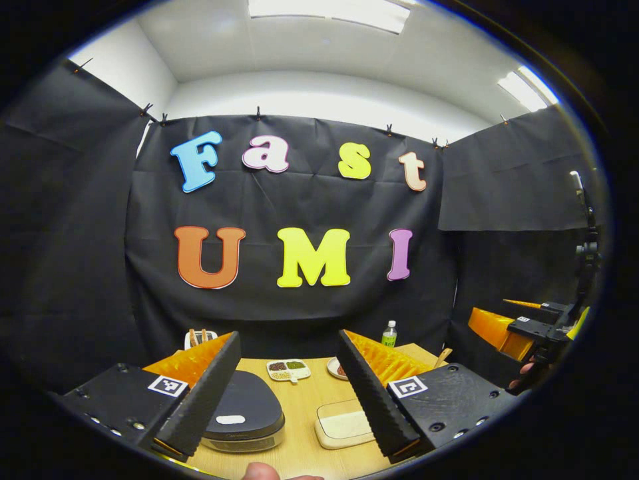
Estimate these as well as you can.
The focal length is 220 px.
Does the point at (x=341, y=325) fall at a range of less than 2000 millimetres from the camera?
yes
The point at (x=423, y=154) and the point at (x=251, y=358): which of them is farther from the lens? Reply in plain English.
Looks like the point at (x=423, y=154).
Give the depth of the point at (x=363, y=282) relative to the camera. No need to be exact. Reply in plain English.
Looks like 949 millimetres.
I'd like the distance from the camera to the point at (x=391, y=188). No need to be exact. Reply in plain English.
The camera is 1047 millimetres from the point at (x=391, y=188).
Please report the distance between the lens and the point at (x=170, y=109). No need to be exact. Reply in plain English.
It's roughly 782 millimetres from the lens.
